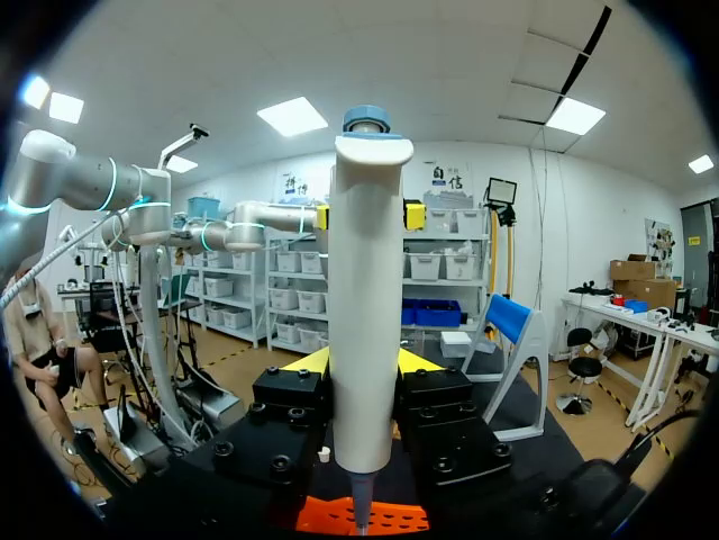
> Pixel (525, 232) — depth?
2296 millimeters
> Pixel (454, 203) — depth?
2540 millimeters
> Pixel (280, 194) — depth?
3170 millimeters
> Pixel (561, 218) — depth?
2162 millimeters
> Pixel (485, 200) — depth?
1793 millimeters
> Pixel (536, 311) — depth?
314 millimeters
